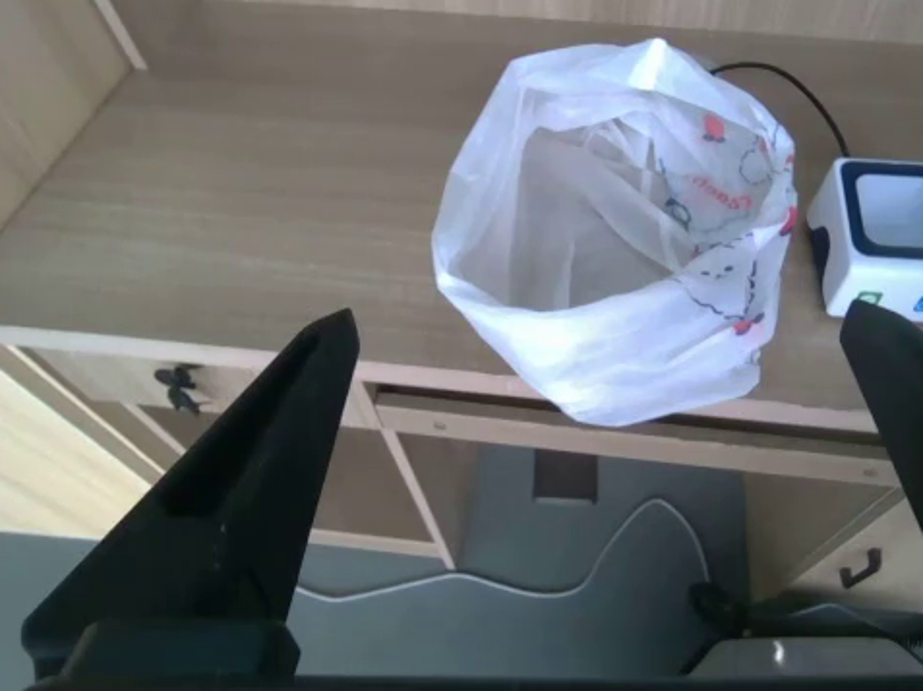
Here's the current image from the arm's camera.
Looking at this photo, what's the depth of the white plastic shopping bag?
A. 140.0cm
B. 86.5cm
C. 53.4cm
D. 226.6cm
C
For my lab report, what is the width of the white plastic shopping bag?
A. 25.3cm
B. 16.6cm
A
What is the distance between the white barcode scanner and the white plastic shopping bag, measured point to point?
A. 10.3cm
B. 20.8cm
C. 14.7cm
B
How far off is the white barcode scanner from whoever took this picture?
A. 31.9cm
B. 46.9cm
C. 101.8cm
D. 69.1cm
B
